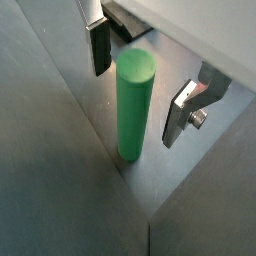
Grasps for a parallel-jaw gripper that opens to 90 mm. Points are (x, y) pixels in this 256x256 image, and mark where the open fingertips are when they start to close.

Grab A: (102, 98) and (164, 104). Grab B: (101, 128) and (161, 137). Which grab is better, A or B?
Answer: A

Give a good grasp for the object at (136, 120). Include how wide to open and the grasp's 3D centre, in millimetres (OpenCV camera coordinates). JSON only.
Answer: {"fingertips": [[105, 95], [161, 102]], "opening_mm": 54, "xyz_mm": [8, -20, 148]}

